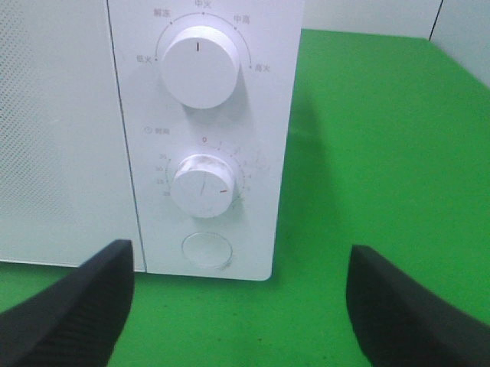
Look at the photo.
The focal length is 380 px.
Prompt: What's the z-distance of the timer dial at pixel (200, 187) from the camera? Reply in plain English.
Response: The scene depth at the timer dial at pixel (200, 187) is 21.8 centimetres.

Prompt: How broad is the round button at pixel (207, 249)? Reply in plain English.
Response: The span of the round button at pixel (207, 249) from edge to edge is 3.5 centimetres.

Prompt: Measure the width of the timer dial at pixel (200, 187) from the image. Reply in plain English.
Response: Width-wise, the timer dial at pixel (200, 187) comes in at 3.5 centimetres.

